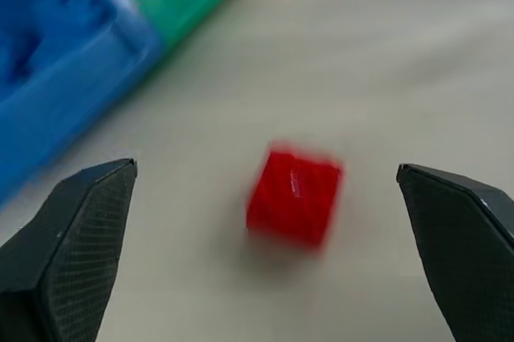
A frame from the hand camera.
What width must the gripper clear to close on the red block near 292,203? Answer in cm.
Just about 3.0 centimeters.

